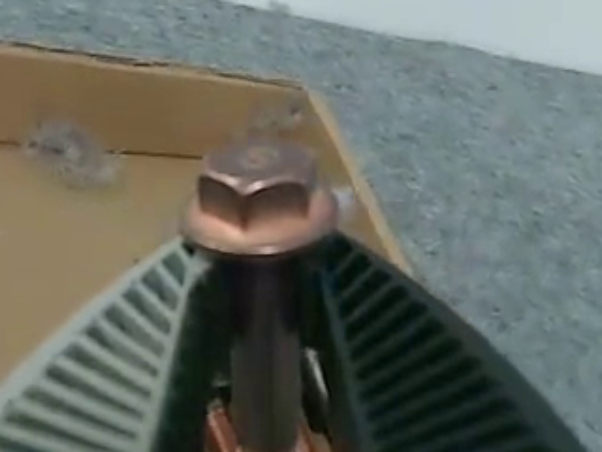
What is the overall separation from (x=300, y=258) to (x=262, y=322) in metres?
0.011

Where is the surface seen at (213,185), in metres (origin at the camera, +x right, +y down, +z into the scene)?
(-0.013, -0.006, 0.123)

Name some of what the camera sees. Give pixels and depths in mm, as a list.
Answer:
- bolt (266, 351): 127 mm

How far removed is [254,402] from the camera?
0.438 feet

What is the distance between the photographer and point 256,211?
12.0 cm

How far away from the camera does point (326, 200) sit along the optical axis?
0.126 m

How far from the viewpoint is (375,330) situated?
0.105 m

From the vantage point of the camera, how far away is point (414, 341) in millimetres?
103

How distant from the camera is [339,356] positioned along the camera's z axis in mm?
104

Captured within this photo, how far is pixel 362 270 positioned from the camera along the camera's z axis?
118 millimetres

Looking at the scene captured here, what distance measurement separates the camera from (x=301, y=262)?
0.120 m

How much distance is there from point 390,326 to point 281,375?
3.0 cm

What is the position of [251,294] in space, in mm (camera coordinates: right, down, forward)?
(-7, 9, 120)
